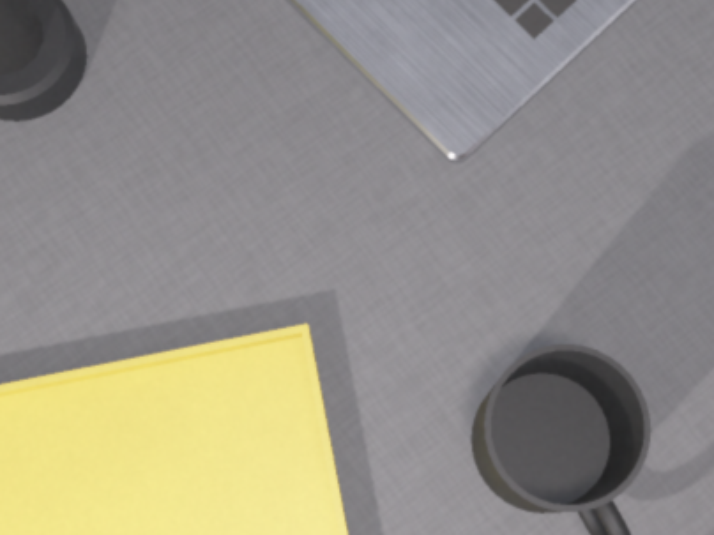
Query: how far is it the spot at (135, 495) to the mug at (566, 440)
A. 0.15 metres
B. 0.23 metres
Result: B
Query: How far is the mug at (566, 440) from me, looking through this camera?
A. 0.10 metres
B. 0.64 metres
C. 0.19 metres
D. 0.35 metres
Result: B
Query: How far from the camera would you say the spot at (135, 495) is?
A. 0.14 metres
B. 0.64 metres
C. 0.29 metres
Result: B
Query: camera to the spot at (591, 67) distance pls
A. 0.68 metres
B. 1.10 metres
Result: A
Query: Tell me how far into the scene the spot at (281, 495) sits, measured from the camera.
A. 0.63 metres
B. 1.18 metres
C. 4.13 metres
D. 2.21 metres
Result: A
